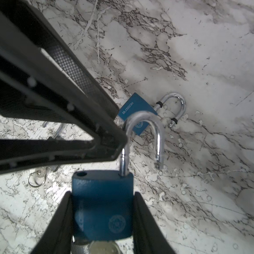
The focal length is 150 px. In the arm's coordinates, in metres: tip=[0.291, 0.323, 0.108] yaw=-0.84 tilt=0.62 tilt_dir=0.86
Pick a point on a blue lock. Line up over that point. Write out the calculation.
Blue lock: at (101, 204)
Where the gripper would land: (104, 200)
Error right in the picture ≈ 0.000 m
Error up in the picture ≈ 0.003 m
Picture right, in the arm's axes = (cos(yaw), sin(yaw)) = (cos(-0.84), sin(-0.84)) = (0.667, -0.745)
Picture up, in the arm's axes = (-sin(yaw), cos(yaw)) = (0.745, 0.667)
Move = error right × picture right + error up × picture up = 0.000 × (0.667, -0.745) + 0.003 × (0.745, 0.667) = (0.002, 0.002) m
Target = tip + move = (0.291, 0.323) + (0.002, 0.002) = (0.293, 0.325) m
Length of the move = √(0.002² + 0.002²) = 0.003 m
Lined up before the move (within 0.02 m)? 0.003 < 0.02, so yes
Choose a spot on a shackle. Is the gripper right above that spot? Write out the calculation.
Shackle: at (144, 126)
Where the gripper would land: (104, 200)
Error right in the picture ≈ 0.040 m
Error up in the picture ≈ 0.051 m
Picture right, in the arm's axes = (cos(yaw), sin(yaw)) = (cos(-0.84), sin(-0.84)) = (0.667, -0.745)
Picture up, in the arm's axes = (-sin(yaw), cos(yaw)) = (0.745, 0.667)
Move = error right × picture right + error up × picture up = 0.040 × (0.667, -0.745) + 0.051 × (0.745, 0.667) = (0.065, 0.004) m
Target = tip + move = (0.291, 0.323) + (0.065, 0.004) = (0.356, 0.327) m
Length of the move = √(0.065² + 0.004²) = 0.065 m
Lined up (within 0.02 m)? 0.065 ≥ 0.02, so no
